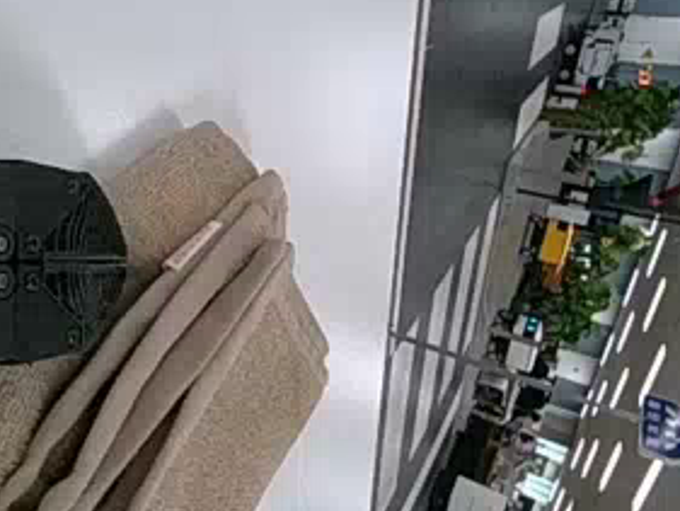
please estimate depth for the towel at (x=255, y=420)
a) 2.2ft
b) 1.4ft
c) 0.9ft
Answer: c
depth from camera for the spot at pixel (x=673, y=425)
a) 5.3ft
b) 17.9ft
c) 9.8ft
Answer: c
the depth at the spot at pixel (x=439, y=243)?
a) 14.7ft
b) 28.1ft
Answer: a
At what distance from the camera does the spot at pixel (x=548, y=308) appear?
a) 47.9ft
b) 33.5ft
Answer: b
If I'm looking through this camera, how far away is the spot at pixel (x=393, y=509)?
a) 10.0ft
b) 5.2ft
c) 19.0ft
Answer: c
